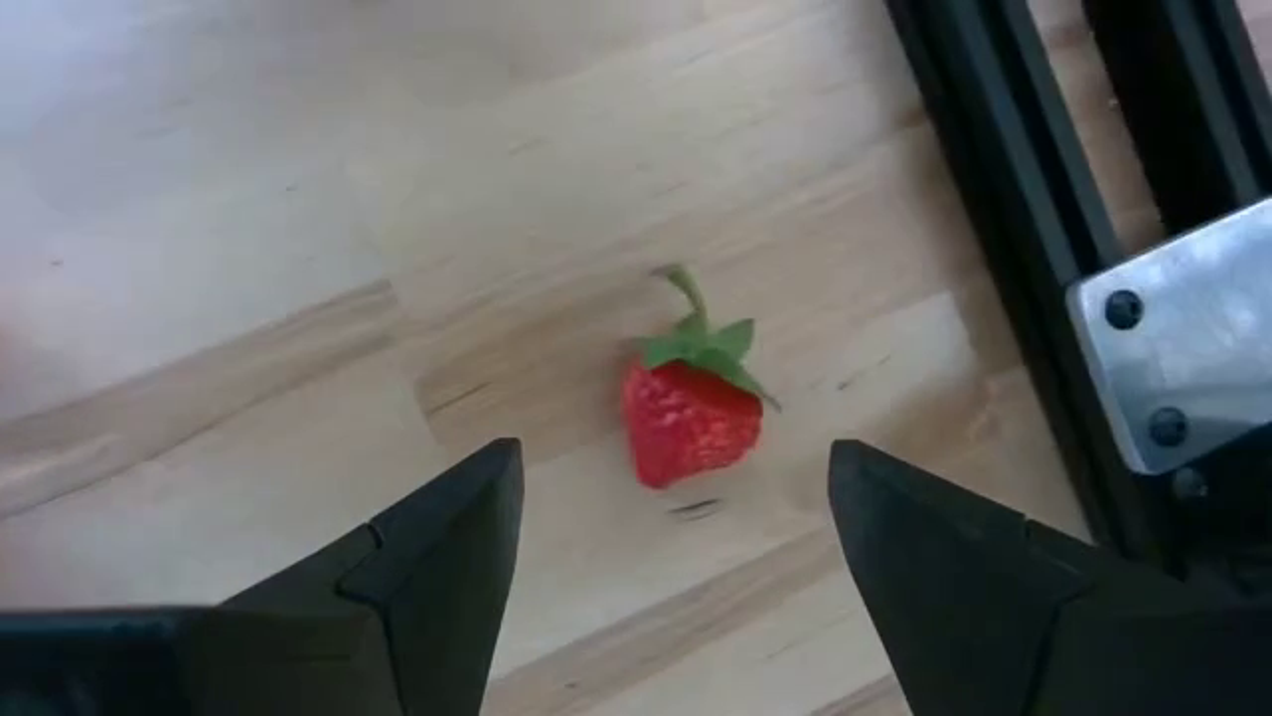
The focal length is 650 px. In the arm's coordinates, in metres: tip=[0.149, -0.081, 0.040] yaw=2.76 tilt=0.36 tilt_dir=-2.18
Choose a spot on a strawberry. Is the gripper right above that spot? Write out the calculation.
Strawberry: at (692, 416)
Spot straight below the gripper: (665, 438)
Gap right in the picture: about 0.005 m
Gap up in the picture: about 0.005 m
Picture right, in the arm's axes = (cos(yaw), sin(yaw)) = (cos(2.76), sin(2.76)) = (-0.928, 0.372)
Picture up, in the arm's axes = (-sin(yaw), cos(yaw)) = (-0.372, -0.928)
Move = gap right * picture right + gap up * picture up = 0.005 * (-0.928, 0.372) + 0.005 * (-0.372, -0.928) = (-0.007, -0.003) m
Goal = tip + move = (0.149, -0.081) + (-0.007, -0.003) = (0.142, -0.084) m
Distance to move = sqrt((-0.007)^2 + (-0.003)^2) = 0.008 m
Lined up (within 0.02 m)? 0.008 < 0.02, so yes
